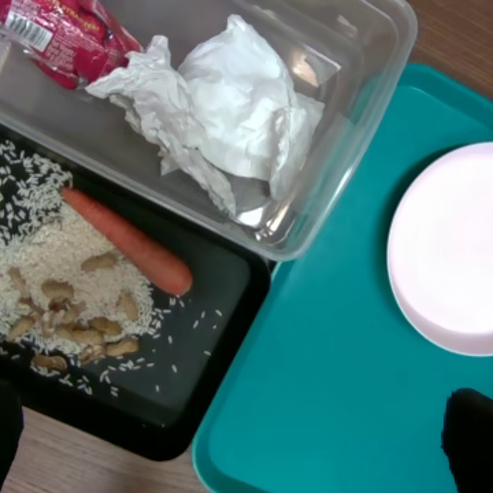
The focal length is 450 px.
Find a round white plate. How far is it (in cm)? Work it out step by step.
Location: (489, 234)
Opposite edges: (487, 143), (487, 355)
Size in pixels = 355 - 143 = 212 px
Actual size ≈ 18.7 cm
Depth = focal length * actual size / size in pixels = 450 * 18.7 / 212 = 39.7 cm
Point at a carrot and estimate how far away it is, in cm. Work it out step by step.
Location: (160, 266)
Opposite edges: (66, 187), (188, 289)
Size in pixels = sqrt((188 - 66)^2 + (289 - 187)^2) = 159 px
Actual size ≈ 12.7 cm
Depth = focal length * actual size / size in pixels = 450 * 12.7 / 159 = 35.9 cm
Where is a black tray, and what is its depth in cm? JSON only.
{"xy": [145, 422], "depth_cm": 38.8}
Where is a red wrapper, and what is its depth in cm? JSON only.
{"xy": [76, 40], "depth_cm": 33.9}
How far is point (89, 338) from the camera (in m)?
0.370
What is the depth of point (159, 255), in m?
0.356
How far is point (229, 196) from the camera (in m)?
0.351
